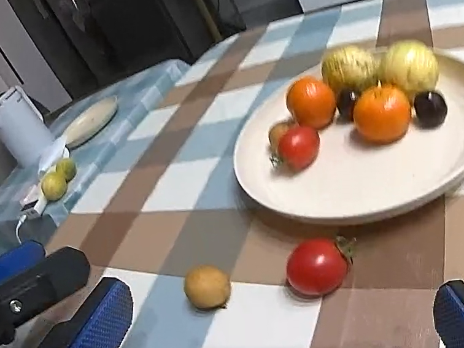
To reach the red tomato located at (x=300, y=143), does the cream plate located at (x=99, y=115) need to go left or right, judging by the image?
right

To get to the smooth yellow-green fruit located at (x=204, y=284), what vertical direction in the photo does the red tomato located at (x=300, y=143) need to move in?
down

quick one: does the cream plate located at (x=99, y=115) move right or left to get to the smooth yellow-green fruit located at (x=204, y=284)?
right

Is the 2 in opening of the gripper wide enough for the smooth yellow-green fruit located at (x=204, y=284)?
yes

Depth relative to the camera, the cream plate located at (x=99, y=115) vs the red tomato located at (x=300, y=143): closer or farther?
farther

